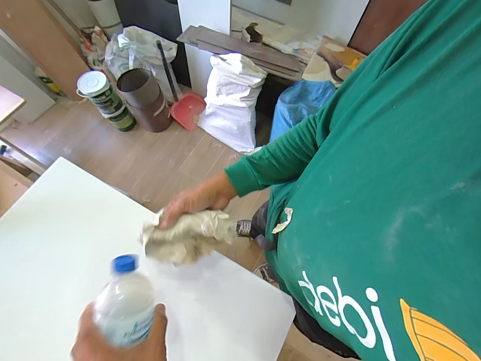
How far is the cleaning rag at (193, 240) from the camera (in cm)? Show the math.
Edge pixels: (139, 234), (235, 236)
Actual size ~ 18.7 cm
Apparent size = sqrt((235 - 139)**2 + (236 - 234)**2) = 96 px
Focal length ~ 220 px
Depth = focal length * actual size / apparent size = 220 * 18.7 / 96 = 42.9 cm
